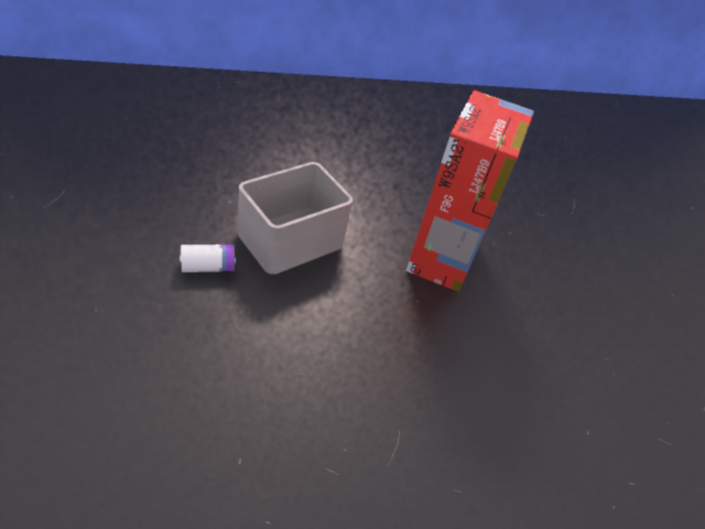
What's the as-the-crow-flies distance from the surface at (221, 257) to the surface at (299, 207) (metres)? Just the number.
0.13

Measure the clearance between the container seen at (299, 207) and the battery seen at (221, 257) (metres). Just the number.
0.02

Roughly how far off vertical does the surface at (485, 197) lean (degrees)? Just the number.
0

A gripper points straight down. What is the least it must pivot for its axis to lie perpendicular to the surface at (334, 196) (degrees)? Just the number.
90

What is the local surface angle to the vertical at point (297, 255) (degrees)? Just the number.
0

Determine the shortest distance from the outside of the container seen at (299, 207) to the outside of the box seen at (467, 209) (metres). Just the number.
0.07

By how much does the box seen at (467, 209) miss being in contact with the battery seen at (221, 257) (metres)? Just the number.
0.18

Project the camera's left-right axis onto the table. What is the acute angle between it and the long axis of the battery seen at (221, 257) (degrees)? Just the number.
10

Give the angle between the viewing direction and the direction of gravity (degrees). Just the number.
45

